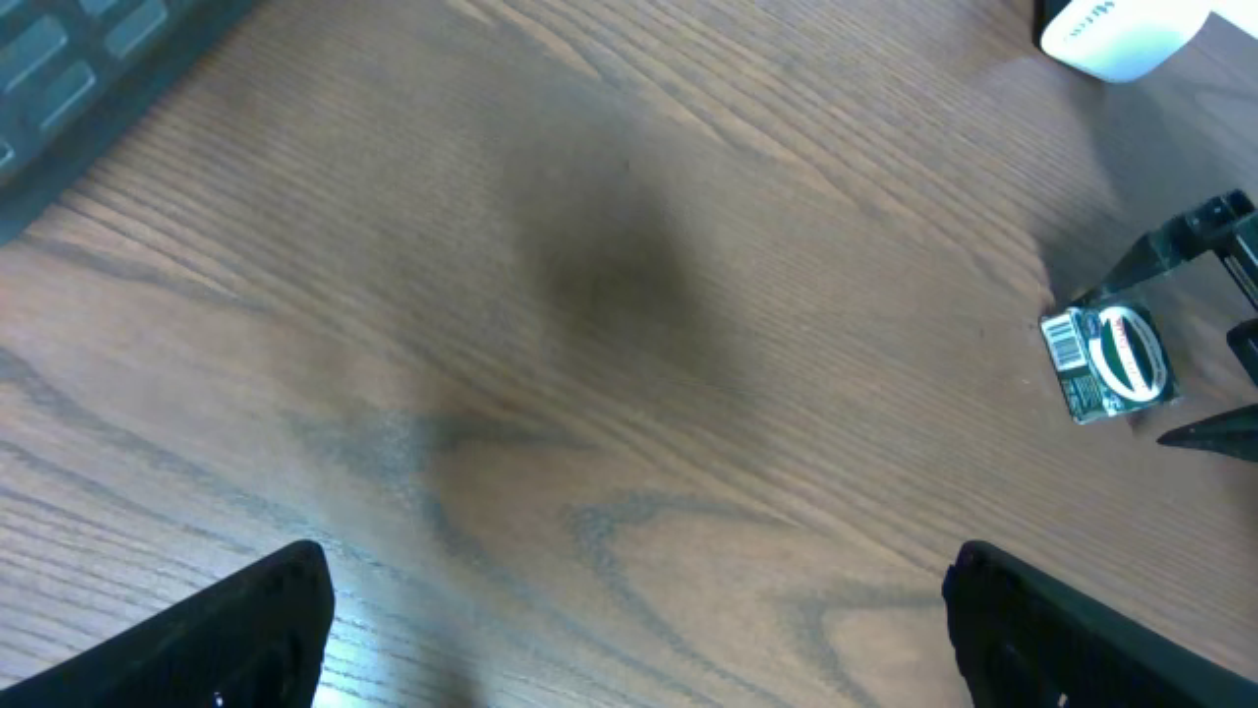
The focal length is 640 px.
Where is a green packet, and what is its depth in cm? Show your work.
Pixel: (1115, 376)
Edge pixels: (1092, 310), (1128, 412)
Span in the image = √((1128 − 1092)² + (412 − 310)²) = 108 px
Real span ≈ 6.0 cm
Depth = focal length × real span ÷ span in the image = 640 × 6.0 ÷ 108 = 35.6 cm
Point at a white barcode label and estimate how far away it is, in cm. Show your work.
Pixel: (1058, 331)
Edge pixels: (1055, 319), (1072, 367)
Span in the image = √((1072 − 1055)² + (367 − 319)²) = 51 px
Real span ≈ 2.9 cm
Depth = focal length × real span ÷ span in the image = 640 × 2.9 ÷ 51 = 36.4 cm
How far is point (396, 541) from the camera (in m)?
0.254
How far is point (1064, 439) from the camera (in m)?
0.363
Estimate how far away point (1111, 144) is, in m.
0.436
